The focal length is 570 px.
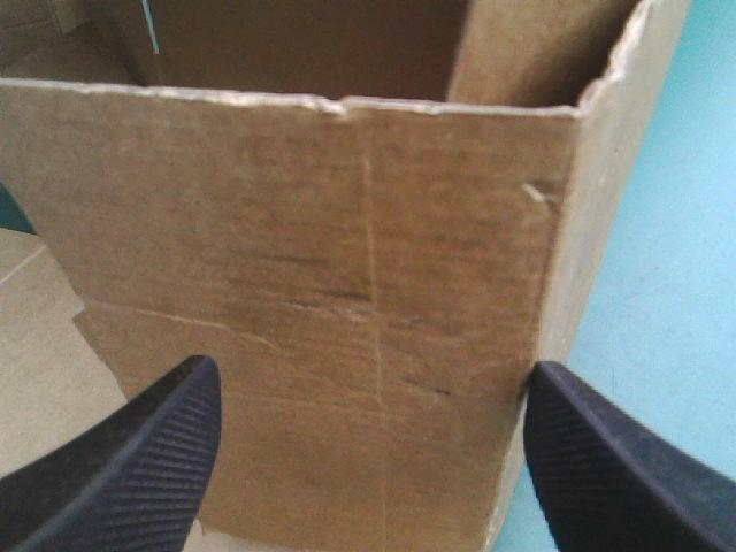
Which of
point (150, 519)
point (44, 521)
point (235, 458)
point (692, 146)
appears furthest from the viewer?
point (692, 146)

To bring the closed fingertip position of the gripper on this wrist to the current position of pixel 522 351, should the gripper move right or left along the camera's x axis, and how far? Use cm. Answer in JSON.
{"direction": "right", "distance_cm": 3.0}

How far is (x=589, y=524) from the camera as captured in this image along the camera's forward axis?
0.300ft

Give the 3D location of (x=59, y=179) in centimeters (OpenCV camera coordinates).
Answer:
(-6.1, -1.4, 11.5)

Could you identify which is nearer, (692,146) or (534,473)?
(534,473)

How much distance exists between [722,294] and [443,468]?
197mm

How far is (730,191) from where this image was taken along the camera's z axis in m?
0.306

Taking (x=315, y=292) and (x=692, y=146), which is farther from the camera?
(x=692, y=146)

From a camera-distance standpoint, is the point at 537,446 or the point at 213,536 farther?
the point at 213,536

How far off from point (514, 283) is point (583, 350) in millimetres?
182

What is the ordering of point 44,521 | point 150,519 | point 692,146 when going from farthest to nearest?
point 692,146 > point 150,519 > point 44,521

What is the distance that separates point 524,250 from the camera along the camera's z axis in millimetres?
97

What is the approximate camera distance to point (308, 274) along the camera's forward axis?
115 millimetres

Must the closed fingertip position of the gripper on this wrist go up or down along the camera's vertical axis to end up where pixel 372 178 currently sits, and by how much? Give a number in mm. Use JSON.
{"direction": "up", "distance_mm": 44}

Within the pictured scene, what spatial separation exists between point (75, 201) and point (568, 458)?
107 mm

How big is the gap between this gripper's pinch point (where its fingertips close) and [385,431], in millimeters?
28

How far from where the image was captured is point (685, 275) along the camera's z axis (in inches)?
11.06

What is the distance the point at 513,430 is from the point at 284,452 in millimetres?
70

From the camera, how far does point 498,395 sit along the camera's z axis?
0.124 m

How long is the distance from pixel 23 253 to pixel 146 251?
9.92 inches

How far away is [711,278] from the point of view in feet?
0.913

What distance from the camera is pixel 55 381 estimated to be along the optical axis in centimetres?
27.7

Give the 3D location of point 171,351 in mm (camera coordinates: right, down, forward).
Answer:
(-50, 26, 147)

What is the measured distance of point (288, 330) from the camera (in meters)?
0.129

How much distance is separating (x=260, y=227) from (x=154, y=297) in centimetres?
4.1

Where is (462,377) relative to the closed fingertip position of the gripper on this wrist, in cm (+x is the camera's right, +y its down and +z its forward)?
(2.0, -0.4, 0.1)

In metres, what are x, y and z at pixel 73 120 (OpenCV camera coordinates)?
(-0.052, -0.023, 0.102)
